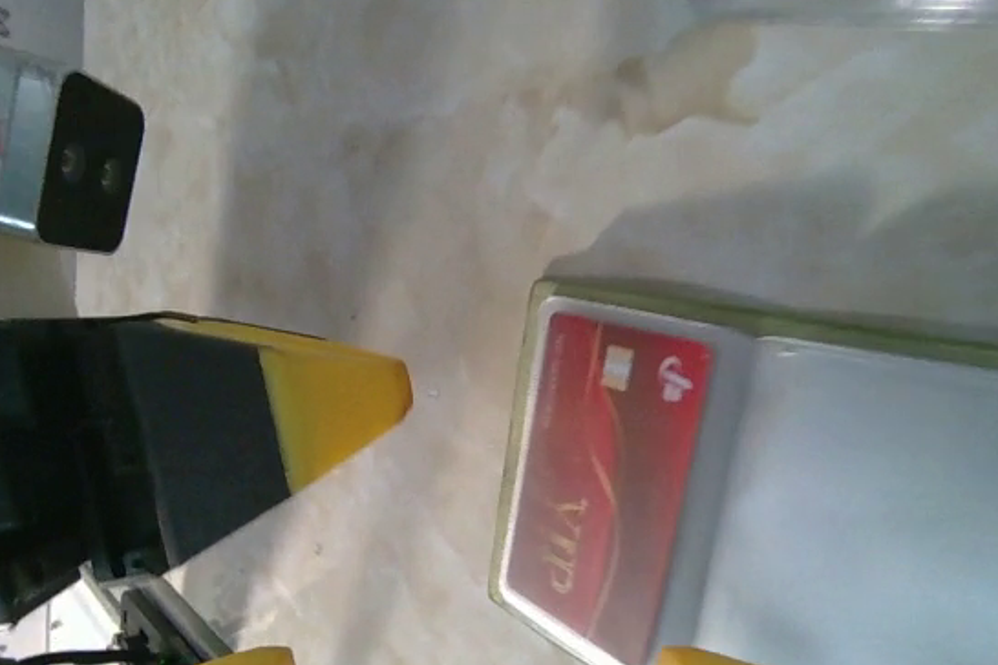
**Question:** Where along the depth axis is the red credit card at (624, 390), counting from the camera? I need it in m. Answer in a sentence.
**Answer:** From where the picture was taken, the red credit card at (624, 390) is about 0.185 m away.

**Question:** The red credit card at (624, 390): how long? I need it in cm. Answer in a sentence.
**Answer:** In the real world, the longest dimension of the red credit card at (624, 390) is about 8.5 cm.

